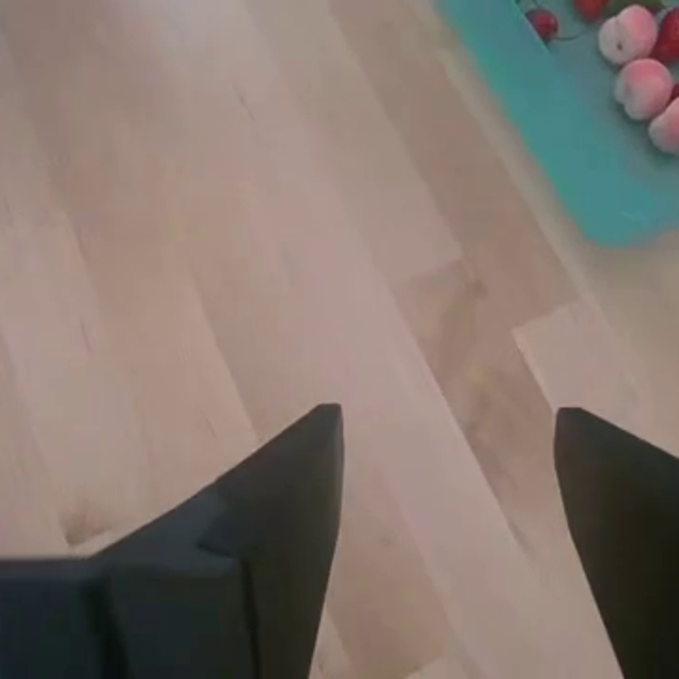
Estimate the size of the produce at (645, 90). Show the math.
Actual span: about 3.5 cm
Edge pixels: (623, 68), (663, 108)
Apparent span = sqrt((663 - 623)^2 + (108 - 68)^2) = 57 px
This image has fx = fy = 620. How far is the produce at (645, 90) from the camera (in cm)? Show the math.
Distance = focal length * actual span / apparent span = 620 * 3.5 / 57 = 38.1 cm
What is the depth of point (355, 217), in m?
0.341
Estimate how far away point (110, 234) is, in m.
0.324
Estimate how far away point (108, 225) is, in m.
0.326
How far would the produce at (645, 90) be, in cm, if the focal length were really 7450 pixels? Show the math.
Distance = focal length * actual span / apparent span = 7450 * 3.5 / 57 = 457.5 cm
